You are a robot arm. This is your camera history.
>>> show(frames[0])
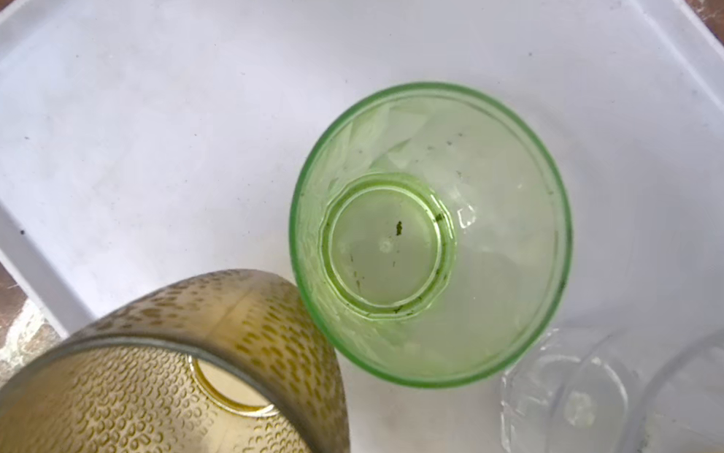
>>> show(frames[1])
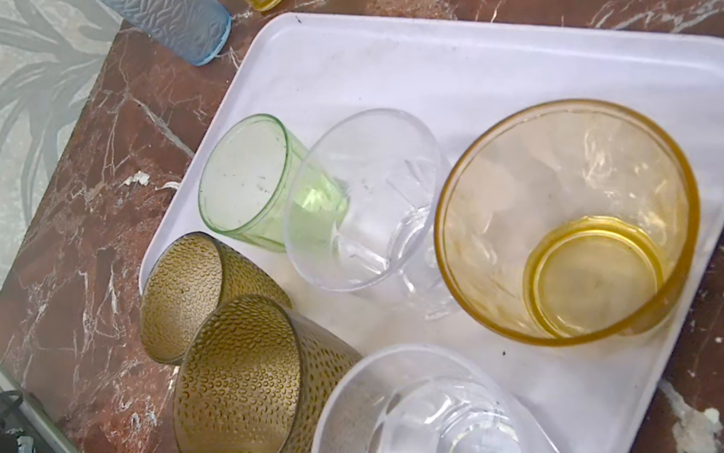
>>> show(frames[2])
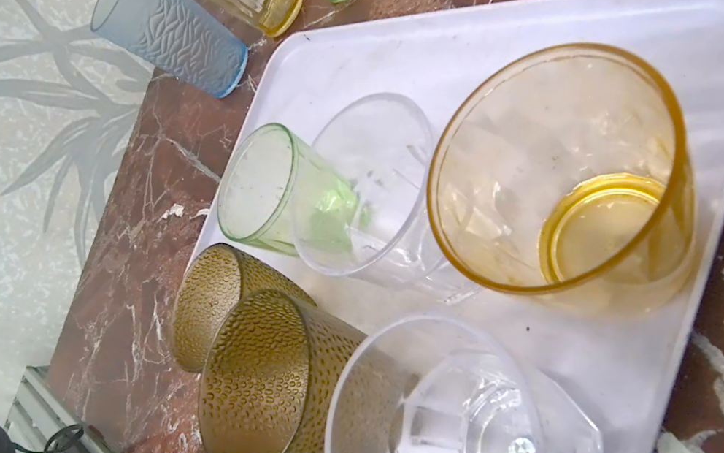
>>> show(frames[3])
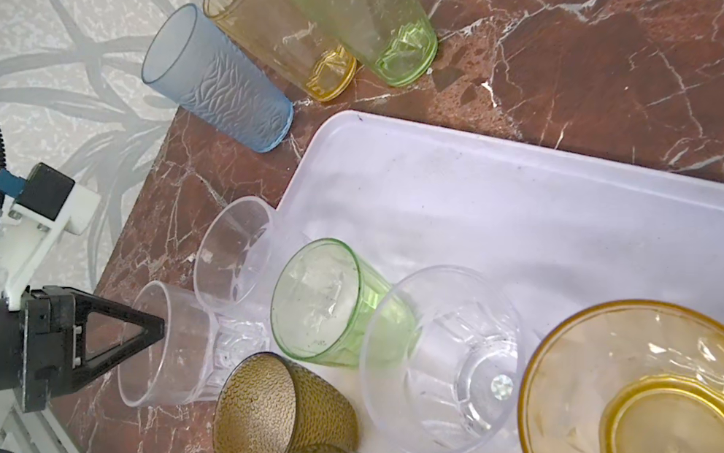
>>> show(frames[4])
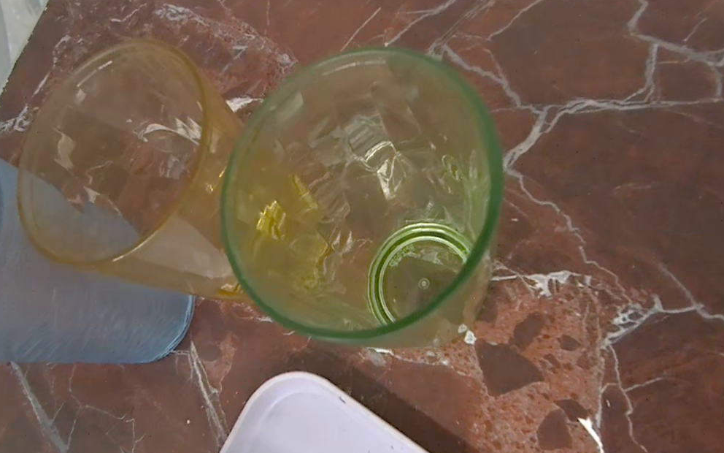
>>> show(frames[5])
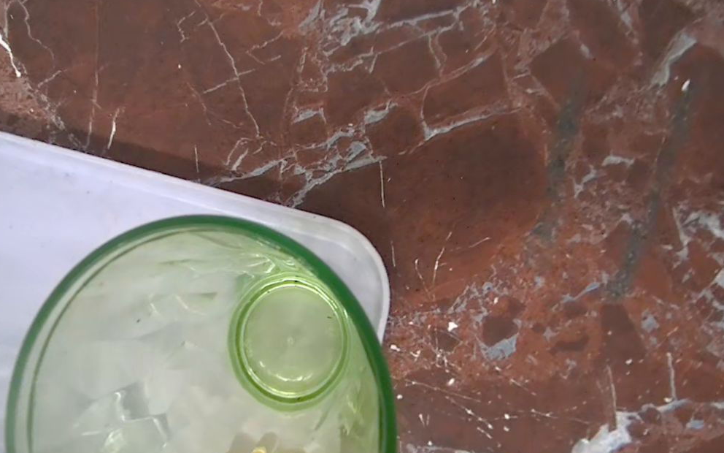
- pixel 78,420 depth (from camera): 112 mm
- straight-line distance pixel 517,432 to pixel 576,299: 66 mm
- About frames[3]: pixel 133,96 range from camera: 754 mm
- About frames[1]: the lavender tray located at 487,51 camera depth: 324 mm
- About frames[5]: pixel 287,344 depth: 239 mm
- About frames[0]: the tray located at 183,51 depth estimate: 201 mm
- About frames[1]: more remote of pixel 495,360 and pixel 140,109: pixel 140,109
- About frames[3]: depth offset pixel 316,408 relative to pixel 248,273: -177 mm
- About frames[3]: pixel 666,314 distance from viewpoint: 186 mm
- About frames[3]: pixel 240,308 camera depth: 450 mm
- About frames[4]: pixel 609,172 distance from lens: 259 mm
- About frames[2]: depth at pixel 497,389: 237 mm
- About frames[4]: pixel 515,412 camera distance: 239 mm
